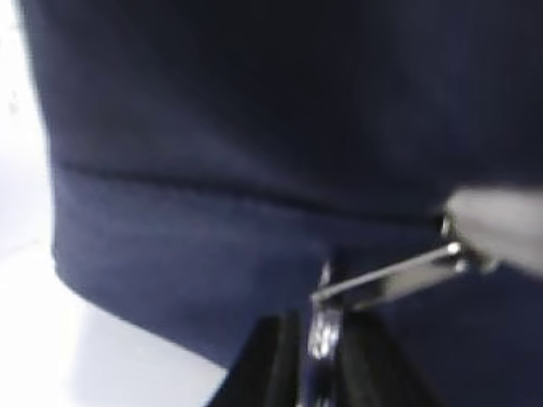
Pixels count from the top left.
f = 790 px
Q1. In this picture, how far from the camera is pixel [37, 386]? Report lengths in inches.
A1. 6.9

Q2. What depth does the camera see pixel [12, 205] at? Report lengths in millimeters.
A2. 194

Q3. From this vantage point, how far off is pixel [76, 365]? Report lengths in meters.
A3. 0.178

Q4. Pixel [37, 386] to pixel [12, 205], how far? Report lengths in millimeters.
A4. 45

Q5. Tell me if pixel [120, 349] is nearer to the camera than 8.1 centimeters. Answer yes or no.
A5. No

